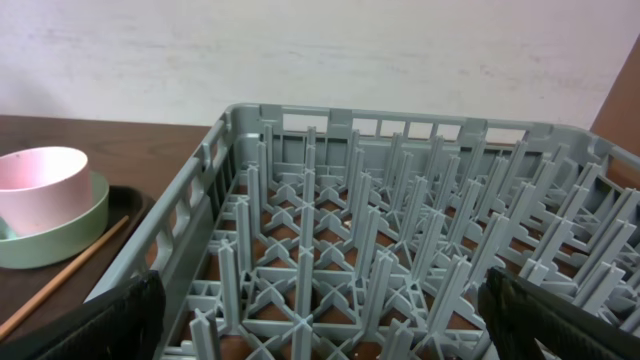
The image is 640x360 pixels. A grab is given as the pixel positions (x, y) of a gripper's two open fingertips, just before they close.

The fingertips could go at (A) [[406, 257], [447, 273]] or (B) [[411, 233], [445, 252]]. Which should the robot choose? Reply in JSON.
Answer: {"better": "B", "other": "misses"}

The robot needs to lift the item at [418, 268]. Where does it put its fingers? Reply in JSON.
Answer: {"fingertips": [[399, 229], [461, 254]]}

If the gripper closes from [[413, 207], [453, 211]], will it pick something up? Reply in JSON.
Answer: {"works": false, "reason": "misses"}

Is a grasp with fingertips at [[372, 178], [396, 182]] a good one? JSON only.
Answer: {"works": false, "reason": "finger_hits_object"}

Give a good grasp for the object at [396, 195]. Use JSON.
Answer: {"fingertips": [[386, 181], [416, 186]]}

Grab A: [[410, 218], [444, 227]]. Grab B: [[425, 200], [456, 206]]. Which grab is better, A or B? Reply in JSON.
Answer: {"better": "B", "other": "misses"}

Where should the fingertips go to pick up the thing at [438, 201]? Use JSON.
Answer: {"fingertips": [[423, 194], [459, 211]]}

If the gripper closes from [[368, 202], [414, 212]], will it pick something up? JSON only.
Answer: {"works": false, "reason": "slips"}

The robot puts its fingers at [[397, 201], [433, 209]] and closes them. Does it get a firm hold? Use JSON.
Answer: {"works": true}

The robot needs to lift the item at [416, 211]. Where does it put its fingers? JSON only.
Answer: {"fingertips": [[393, 199], [437, 212]]}

